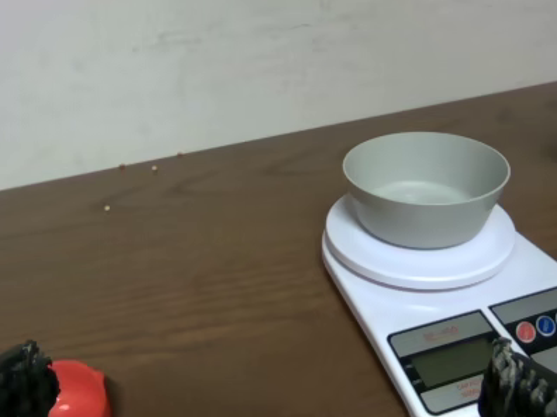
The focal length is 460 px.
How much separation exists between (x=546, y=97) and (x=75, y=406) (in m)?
0.71

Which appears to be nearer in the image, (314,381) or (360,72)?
(314,381)

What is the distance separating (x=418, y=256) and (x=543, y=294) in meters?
0.08

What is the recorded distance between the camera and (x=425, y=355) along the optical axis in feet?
0.90

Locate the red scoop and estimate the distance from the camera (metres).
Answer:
(78,410), 0.250 metres

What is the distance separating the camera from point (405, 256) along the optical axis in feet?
1.06

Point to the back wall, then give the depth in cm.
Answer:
(135, 117), 57.4 cm

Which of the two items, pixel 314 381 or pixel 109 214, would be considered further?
pixel 109 214

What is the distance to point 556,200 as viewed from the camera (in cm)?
43.7

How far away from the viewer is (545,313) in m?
0.29

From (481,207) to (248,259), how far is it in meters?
0.19

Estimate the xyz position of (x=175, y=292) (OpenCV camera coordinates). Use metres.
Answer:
(-0.085, 0.069, 0.372)

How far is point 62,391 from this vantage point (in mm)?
255

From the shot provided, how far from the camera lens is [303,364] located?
30.0cm

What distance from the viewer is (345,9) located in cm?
58.6

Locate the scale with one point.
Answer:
(477, 312)

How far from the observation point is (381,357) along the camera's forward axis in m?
0.28

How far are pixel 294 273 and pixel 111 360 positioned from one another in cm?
15.4

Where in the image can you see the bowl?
(425, 186)

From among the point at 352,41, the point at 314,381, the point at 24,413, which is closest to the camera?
the point at 24,413

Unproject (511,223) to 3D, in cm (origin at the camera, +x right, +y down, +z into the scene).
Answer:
(17.5, 1.2, 34.5)
